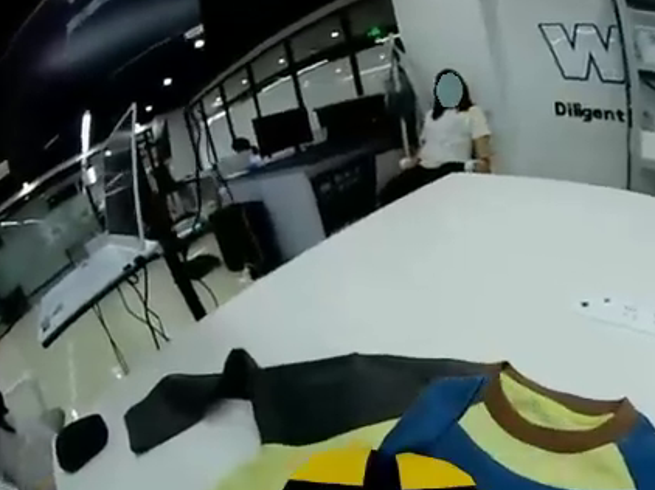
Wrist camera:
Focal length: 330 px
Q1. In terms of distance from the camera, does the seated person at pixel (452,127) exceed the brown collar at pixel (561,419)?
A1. Yep.

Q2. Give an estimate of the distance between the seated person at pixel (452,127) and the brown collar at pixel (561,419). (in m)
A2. Roughly 2.03 metres in a straight line.

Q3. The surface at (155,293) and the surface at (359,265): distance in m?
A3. They're about 3.07 metres apart.

